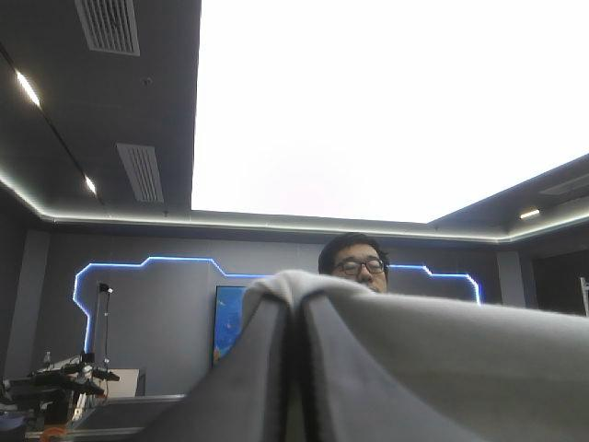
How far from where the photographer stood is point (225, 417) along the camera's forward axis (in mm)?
64

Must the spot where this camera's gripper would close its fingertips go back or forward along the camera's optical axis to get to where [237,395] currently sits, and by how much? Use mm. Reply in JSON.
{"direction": "back", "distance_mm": 50}

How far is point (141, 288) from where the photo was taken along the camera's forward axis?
5251mm

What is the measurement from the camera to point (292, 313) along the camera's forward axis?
0.106 meters

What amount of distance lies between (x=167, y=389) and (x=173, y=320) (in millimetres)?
708

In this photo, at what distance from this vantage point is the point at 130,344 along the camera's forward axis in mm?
4924

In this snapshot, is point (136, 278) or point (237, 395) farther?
point (136, 278)

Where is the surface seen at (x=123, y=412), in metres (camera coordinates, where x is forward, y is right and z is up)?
(2.388, -0.867, -1.116)

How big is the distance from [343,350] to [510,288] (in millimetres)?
6955

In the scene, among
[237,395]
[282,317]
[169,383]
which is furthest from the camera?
[169,383]

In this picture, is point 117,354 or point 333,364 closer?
point 333,364

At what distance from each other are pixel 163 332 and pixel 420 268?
342.5cm

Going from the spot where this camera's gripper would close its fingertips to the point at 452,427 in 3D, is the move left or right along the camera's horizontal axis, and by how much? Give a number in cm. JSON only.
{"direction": "right", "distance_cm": 1.9}

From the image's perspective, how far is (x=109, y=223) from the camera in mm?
5279

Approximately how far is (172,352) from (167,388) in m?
0.361

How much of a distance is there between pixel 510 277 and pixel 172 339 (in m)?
4.539

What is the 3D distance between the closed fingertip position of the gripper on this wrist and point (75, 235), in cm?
601.0

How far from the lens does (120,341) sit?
492.9 cm

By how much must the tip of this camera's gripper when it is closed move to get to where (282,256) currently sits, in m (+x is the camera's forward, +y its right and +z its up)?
(5.679, -0.101, -0.710)

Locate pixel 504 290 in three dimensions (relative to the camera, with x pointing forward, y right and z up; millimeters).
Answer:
(6230, 2903, -1251)

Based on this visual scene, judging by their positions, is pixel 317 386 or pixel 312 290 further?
pixel 312 290

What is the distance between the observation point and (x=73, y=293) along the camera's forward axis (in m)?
5.207

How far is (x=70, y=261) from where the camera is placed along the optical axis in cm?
536.4

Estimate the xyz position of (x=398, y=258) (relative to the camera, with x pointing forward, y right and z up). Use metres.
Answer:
(6.251, 1.484, -0.822)

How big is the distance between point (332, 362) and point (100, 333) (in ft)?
17.950

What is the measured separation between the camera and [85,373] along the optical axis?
2.339 meters

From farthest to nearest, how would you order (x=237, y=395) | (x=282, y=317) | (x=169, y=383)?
1. (x=169, y=383)
2. (x=282, y=317)
3. (x=237, y=395)
